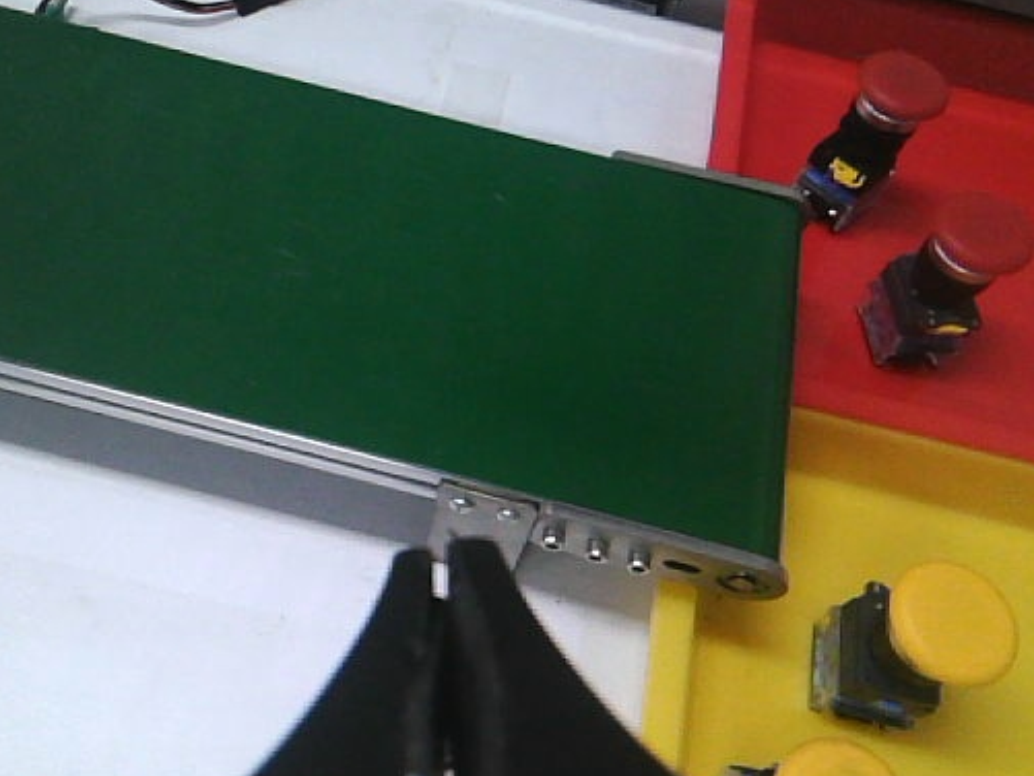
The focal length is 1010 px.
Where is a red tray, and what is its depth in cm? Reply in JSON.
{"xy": [1018, 133], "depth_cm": 52.3}
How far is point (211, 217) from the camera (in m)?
0.37
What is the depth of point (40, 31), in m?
0.40
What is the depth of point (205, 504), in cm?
38.5
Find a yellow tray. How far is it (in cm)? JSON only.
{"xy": [1002, 772], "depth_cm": 35.8}
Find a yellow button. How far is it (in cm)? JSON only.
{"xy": [950, 620], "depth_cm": 30.6}
